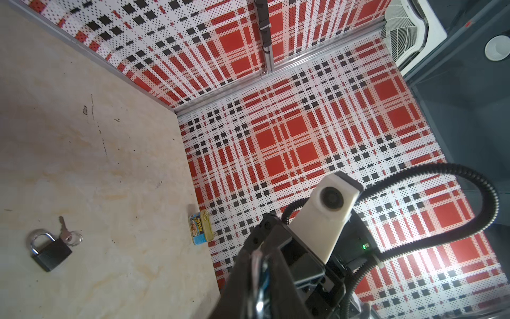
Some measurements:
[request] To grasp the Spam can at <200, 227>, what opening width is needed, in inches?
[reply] 2.7 in
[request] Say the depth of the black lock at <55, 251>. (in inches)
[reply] 10.2 in
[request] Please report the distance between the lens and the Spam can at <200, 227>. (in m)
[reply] 0.599 m
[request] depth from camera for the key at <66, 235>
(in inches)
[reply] 11.2 in
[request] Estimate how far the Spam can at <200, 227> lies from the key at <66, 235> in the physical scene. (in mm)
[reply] 350 mm
